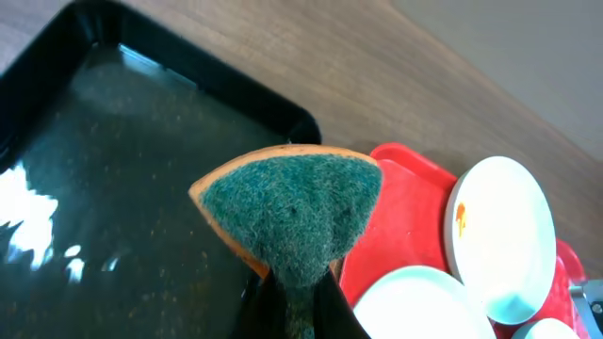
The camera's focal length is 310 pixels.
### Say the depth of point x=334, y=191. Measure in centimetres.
8.7cm

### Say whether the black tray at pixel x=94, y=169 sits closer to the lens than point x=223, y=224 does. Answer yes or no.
no

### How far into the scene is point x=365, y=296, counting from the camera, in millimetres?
265mm

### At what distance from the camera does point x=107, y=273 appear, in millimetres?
188mm

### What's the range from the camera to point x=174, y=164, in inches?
8.8in

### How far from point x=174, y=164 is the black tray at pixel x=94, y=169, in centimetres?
4.9cm

